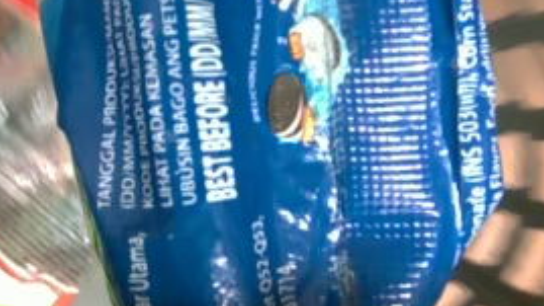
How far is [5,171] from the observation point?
0.225 metres

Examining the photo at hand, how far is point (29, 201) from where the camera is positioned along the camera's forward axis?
0.228 metres

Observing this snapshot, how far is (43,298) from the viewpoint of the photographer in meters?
0.231

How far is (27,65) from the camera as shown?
22.1cm
